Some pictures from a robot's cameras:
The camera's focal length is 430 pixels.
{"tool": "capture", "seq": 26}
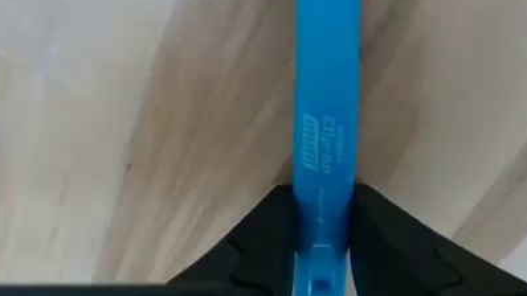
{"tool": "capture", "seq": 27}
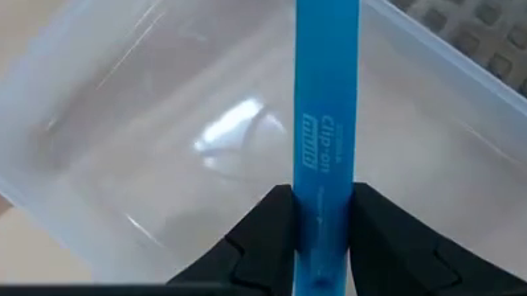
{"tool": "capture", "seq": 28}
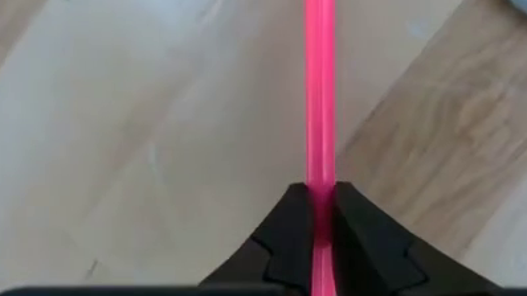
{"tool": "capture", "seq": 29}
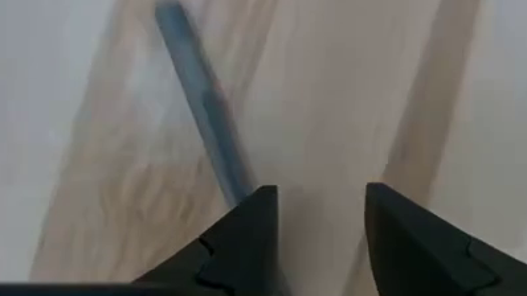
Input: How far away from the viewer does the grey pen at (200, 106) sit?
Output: 127 mm
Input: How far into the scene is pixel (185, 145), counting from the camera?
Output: 128 mm
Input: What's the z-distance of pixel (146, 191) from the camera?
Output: 130 mm
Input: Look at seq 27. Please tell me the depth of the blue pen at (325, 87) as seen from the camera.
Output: 85 mm
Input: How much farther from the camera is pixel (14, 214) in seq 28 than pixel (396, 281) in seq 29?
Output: 42 mm
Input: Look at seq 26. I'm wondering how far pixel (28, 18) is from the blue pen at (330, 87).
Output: 74 mm
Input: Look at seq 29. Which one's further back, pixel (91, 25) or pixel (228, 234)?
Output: pixel (91, 25)
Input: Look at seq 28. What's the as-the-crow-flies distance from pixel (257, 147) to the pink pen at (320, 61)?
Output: 30 mm
